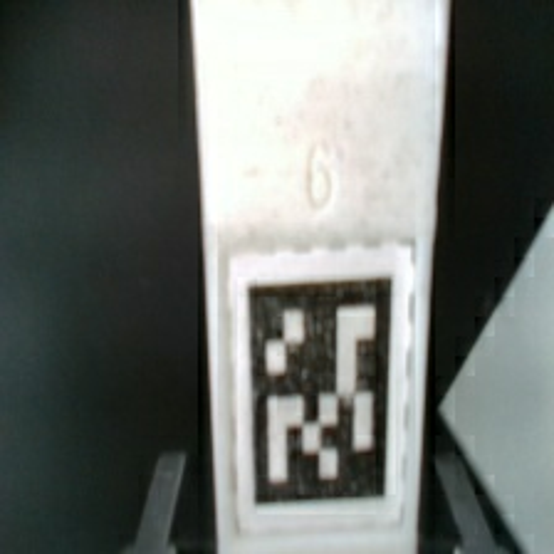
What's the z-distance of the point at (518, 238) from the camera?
Roughly 9.3 cm.

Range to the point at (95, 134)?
Roughly 7.9 cm.

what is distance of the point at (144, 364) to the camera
Roughly 8.7 cm.

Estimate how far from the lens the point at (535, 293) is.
Roughly 9.5 cm.

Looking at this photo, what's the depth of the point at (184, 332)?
Roughly 8.7 cm.

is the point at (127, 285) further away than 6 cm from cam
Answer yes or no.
Yes.

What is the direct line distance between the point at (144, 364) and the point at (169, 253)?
Roughly 1.5 cm.

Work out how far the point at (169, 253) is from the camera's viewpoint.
Roughly 8.4 cm.

